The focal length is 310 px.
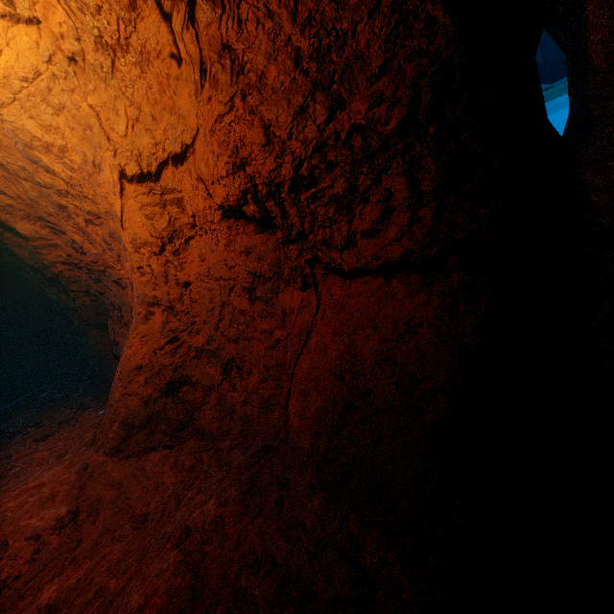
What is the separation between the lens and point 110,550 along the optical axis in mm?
1937

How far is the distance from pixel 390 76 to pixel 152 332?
294cm

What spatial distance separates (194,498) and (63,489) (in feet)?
4.61

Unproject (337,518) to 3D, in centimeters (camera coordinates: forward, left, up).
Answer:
(139, -14, -96)

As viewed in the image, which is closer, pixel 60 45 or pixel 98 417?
pixel 60 45

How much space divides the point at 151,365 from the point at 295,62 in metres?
2.80

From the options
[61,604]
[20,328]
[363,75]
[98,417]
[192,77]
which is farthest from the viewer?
[20,328]

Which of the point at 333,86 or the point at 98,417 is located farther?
the point at 98,417

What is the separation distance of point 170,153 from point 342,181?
1821 mm

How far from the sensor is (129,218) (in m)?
3.06

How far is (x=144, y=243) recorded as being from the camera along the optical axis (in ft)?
9.94

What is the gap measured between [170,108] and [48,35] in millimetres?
1480

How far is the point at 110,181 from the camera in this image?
10.2 ft

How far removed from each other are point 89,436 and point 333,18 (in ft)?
14.7

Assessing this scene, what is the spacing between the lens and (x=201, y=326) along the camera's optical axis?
3.02 meters

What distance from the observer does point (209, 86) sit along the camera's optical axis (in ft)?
6.37

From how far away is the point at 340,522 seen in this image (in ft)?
4.50

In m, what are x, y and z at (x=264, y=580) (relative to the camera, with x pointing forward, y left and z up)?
(1.20, 0.17, -1.07)

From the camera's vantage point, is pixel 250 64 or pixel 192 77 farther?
pixel 192 77

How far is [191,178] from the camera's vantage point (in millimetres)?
2463

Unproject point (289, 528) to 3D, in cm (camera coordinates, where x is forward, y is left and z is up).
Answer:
(141, 8, -101)

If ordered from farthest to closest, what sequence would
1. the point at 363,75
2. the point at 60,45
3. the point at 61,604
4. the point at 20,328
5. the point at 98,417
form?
the point at 20,328 → the point at 98,417 → the point at 60,45 → the point at 61,604 → the point at 363,75

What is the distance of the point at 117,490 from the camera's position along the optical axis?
248cm
